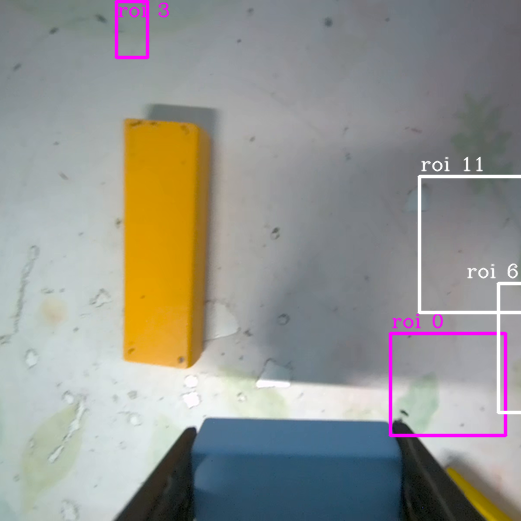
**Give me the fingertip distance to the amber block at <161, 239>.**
80 mm

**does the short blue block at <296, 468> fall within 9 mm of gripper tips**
no

